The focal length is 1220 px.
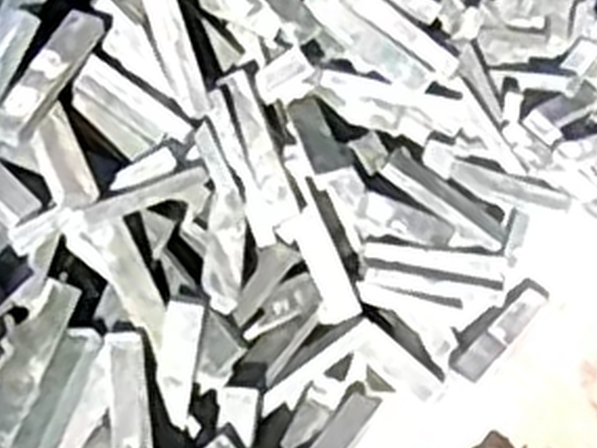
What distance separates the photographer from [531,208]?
52.4 cm

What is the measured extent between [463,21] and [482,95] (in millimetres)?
34

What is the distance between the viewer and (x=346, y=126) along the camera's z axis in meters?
0.500

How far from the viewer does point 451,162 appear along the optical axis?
52.8cm

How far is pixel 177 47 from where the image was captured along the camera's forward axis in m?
0.450

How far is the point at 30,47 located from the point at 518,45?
0.269 meters

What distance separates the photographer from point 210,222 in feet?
1.512

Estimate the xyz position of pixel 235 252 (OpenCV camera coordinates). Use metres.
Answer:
(-0.023, 0.010, 0.457)

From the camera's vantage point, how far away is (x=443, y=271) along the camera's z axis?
50.2cm

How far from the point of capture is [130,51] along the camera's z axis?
454 millimetres

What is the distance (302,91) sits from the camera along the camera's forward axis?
493 mm

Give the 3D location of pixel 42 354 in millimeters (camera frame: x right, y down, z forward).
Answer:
(-85, 44, 427)

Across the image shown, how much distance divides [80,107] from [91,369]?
0.304 feet

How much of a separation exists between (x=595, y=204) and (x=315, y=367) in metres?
0.150

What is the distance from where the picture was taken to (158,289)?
431 millimetres

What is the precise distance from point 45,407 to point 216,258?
0.077 metres

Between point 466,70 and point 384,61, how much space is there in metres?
0.063

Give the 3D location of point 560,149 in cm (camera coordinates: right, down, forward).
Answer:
(11.7, -3.3, 53.3)
